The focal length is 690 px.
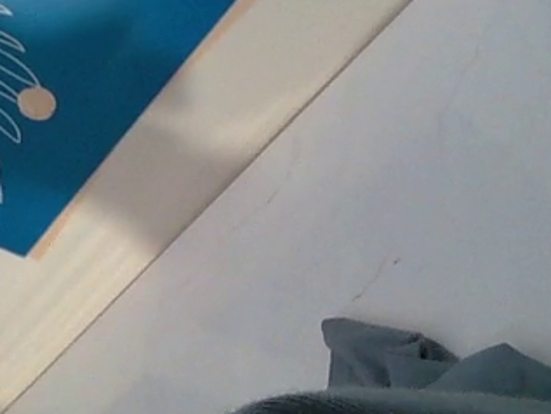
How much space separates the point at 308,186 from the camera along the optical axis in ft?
2.036

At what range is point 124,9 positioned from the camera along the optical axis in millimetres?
575

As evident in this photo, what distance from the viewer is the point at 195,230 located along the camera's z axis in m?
0.738

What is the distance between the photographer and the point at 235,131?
26.80 inches

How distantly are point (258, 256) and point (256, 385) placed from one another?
0.125 metres

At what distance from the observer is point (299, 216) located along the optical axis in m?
0.612

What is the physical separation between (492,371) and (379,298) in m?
0.127

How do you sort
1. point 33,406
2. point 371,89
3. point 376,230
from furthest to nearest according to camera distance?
point 33,406
point 371,89
point 376,230

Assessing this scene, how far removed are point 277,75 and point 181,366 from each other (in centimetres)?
29.2

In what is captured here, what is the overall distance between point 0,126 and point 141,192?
0.157 meters

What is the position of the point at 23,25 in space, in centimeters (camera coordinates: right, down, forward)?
(-21.2, -15.3, 56.4)

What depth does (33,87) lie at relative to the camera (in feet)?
1.984

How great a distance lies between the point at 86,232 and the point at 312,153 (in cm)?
26.9

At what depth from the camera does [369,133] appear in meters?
0.589

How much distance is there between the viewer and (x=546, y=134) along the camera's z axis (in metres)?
0.458

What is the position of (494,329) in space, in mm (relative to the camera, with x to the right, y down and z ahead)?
(132, 75, 425)

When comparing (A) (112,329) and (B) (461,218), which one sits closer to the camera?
(B) (461,218)

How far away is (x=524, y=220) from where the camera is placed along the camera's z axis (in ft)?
1.454

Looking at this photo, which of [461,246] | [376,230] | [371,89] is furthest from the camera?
[371,89]

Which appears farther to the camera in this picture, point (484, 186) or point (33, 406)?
point (33, 406)

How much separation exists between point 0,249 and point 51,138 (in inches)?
6.47

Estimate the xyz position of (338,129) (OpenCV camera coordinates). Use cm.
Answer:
(5.4, -6.8, 62.2)

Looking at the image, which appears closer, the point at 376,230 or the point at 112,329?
the point at 376,230
